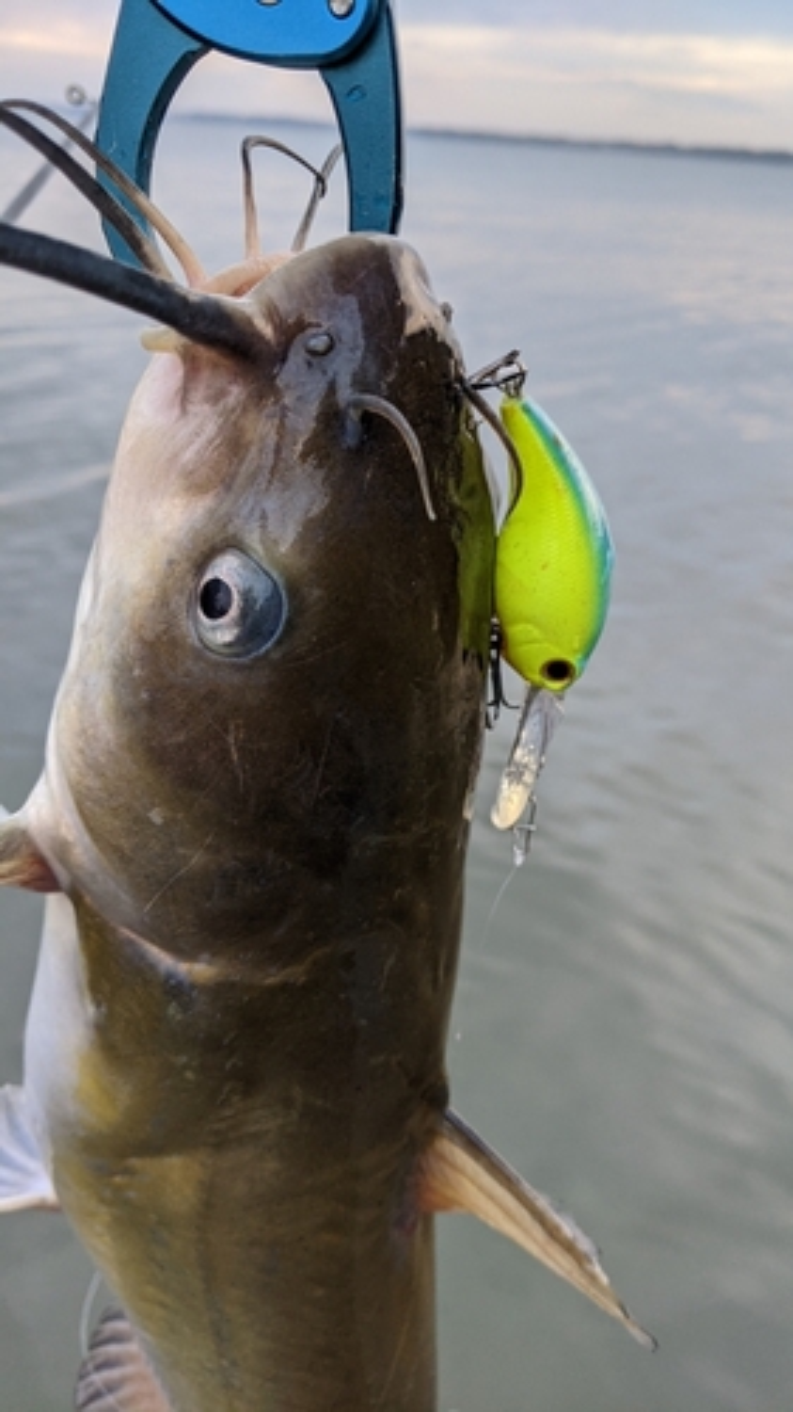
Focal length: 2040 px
The overall length of the lure bill @ 526,769 works out to 1.3 inches.
The maximum extent of the fishing lure @ 543,594 is roughly 3.5 inches.
A grasp on the fishing lure @ 543,594 requires a jaw opening of about 0.8 inches.
The distance of the fishing lure @ 543,594 from the lure bill @ 526,769 is about 1.4 inches.
